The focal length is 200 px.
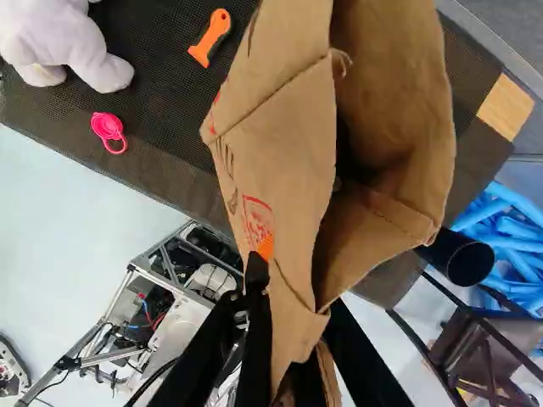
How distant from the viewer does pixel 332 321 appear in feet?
0.358

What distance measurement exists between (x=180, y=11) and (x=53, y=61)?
0.784ft

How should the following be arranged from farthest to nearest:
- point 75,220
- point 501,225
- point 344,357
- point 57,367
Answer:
1. point 75,220
2. point 501,225
3. point 57,367
4. point 344,357

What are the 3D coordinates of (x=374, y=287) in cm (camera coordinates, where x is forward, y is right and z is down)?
(55.6, 26.4, 21.0)

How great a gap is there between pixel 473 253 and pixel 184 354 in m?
0.497

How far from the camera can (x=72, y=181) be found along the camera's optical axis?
110.2cm

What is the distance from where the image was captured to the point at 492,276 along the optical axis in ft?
3.603

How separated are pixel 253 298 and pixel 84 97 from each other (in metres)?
0.578

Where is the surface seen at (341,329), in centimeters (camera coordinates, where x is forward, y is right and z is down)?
(10.4, 3.2, 6.1)

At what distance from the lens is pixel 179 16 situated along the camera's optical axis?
15.08 inches

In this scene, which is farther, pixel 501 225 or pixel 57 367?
pixel 501 225

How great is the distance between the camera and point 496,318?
83.4 cm

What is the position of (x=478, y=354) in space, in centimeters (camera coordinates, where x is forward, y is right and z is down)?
(82.8, 85.4, 61.0)

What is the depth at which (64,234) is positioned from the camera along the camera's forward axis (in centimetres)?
118.3

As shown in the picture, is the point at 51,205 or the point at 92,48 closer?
the point at 92,48

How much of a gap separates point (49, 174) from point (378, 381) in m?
1.676

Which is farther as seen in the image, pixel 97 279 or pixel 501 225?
pixel 97 279

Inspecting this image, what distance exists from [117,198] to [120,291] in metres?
0.691

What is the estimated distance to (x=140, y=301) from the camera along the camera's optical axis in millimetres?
733

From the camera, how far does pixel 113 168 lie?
46.1cm

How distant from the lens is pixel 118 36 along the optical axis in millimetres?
389

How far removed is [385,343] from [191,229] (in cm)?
158.1

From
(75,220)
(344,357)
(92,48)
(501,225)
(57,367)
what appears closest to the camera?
(344,357)
